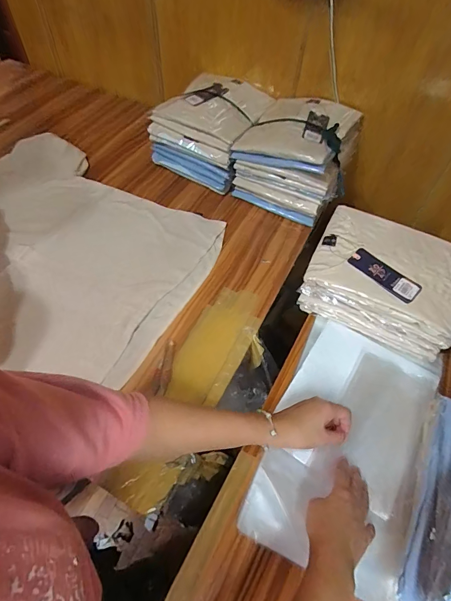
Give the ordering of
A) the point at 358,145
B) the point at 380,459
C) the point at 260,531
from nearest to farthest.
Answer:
the point at 260,531, the point at 380,459, the point at 358,145

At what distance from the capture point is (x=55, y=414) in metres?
0.299

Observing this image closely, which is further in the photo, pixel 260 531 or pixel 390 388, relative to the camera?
pixel 390 388

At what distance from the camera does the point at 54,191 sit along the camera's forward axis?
84.0 centimetres

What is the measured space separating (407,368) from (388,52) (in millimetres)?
654

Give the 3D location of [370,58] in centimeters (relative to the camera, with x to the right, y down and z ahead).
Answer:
(31.5, -52.7, 75.3)

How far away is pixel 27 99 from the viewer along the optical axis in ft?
3.464

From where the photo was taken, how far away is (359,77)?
0.781 metres

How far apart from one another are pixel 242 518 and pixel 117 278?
479 millimetres

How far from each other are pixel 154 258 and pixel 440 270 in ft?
1.798

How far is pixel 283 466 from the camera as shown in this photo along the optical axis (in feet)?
1.702

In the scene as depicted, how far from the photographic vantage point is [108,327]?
2.077ft

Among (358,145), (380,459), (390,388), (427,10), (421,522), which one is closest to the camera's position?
(421,522)

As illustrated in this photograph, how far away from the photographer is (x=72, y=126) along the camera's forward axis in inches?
39.80

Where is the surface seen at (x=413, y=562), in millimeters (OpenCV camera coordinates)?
(214, 298, 394)

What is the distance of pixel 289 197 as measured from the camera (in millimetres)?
786

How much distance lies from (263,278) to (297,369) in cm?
20.8

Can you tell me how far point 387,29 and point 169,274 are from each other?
676 millimetres

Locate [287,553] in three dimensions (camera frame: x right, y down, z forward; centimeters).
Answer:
(8.1, 33.2, 45.3)

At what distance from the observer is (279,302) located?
4.196ft

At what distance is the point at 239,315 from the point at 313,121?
0.484m

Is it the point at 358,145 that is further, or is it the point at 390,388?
the point at 358,145

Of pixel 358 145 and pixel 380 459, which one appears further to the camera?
pixel 358 145
